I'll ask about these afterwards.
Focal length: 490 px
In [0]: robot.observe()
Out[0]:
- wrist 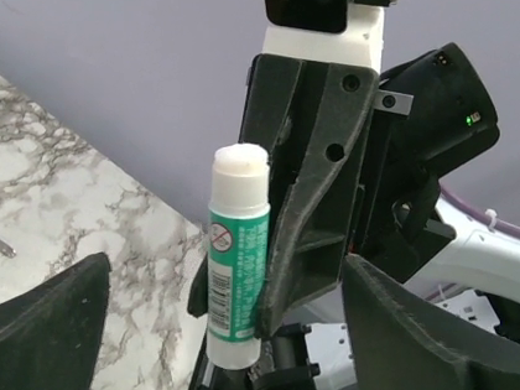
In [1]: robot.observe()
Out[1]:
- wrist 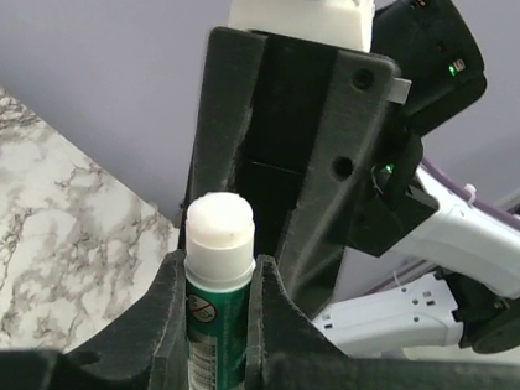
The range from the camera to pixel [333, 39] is 194 millimetres.
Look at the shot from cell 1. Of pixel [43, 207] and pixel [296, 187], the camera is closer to pixel [296, 187].
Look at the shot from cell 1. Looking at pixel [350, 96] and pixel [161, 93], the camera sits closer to pixel [350, 96].
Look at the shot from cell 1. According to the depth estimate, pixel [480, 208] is 392 millimetres from the camera.
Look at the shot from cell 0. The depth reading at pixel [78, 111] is 738 millimetres.
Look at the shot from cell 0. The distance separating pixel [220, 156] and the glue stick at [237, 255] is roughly 32 millimetres.
